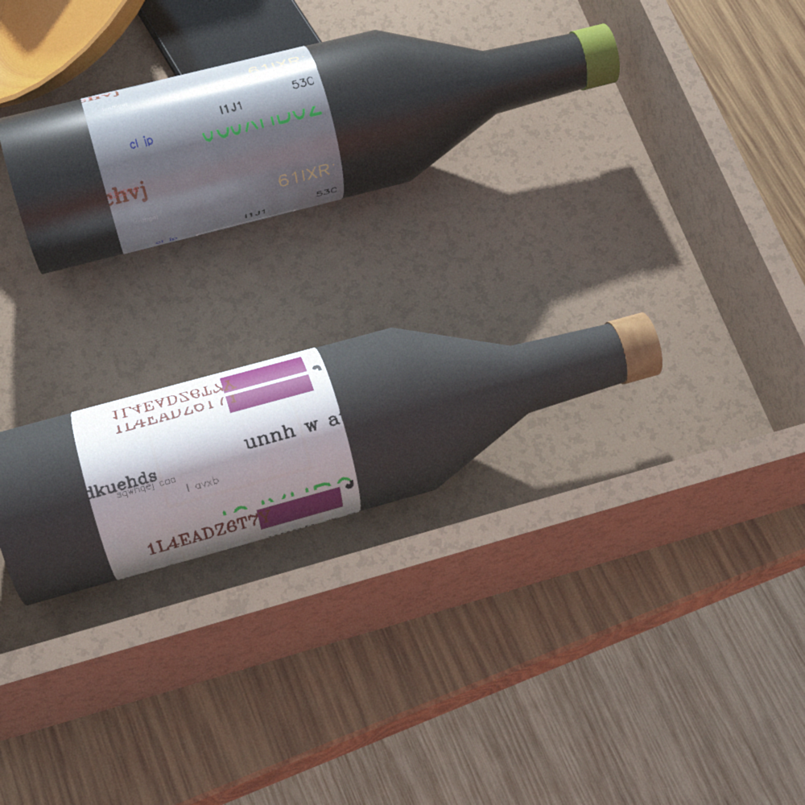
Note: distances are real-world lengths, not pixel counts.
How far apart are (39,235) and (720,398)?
0.33 m

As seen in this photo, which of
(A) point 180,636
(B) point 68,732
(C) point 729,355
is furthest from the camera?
(C) point 729,355

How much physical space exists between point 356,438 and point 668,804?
102.6cm

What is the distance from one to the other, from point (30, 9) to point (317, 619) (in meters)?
0.38

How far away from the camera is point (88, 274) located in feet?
2.47

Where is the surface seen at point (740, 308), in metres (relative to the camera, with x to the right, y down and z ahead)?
(0.162, -0.045, 0.722)

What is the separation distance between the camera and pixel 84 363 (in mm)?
732

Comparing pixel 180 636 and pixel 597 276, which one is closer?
pixel 180 636

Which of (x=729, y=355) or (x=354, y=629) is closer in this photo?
(x=354, y=629)

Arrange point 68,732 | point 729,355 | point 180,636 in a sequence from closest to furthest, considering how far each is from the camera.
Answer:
point 180,636 < point 68,732 < point 729,355

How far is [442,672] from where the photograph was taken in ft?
2.21

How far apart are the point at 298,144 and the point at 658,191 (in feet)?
0.64

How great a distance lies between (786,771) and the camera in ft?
5.11

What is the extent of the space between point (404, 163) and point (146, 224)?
0.416 ft

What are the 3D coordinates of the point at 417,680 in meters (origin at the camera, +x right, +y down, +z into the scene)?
(0.007, 0.124, 0.671)

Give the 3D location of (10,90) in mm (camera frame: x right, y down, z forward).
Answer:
(-202, -161, 777)

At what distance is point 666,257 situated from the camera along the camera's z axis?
0.76m

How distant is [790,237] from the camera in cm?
77.3

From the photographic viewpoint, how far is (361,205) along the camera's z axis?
773 mm

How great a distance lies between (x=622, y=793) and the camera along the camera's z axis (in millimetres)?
1545

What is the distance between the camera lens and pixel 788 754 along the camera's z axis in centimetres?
156.5

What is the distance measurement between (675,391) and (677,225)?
0.310ft
